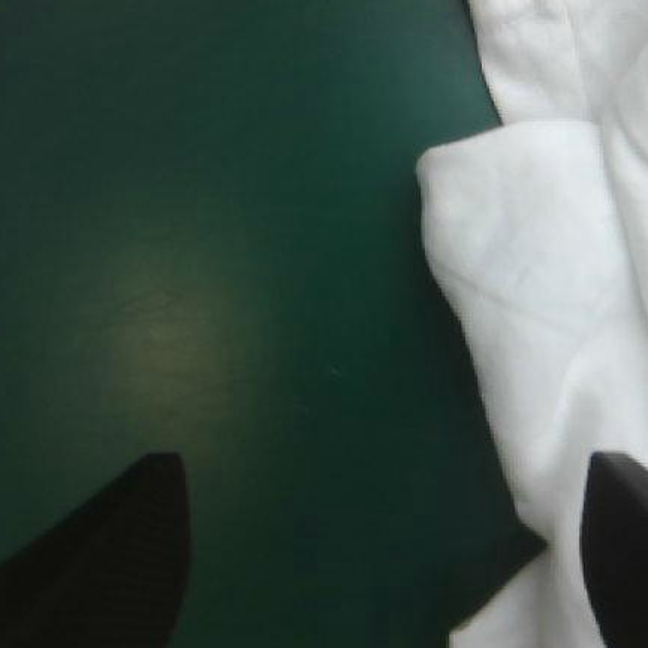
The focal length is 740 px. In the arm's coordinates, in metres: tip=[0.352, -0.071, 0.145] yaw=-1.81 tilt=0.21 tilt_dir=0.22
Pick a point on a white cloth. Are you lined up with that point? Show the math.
White cloth: at (647, 249)
Where the gripper would land: (414, 388)
Gap right in the image ~ 0.051 m
Gap up in the image ~ 0.036 m
Image right, in the arm's axes = (cos(yaw), sin(yaw)) = (cos(-1.81), sin(-1.81)) = (-0.237, -0.972)
Image up, in the arm's axes = (-sin(yaw), cos(yaw)) = (0.972, -0.237)
Move = gap right * image right + gap up * image up = 0.051 * (-0.237, -0.972) + 0.036 * (0.972, -0.237) = (0.023, -0.058) m
Goal = tip + move = (0.352, -0.071) + (0.023, -0.058) = (0.375, -0.129) m
Distance to move = sqrt(0.023**2 + (-0.058)**2) = 0.062 m
Lined up (within 0.02 m)? 0.062 >= 0.02, so no
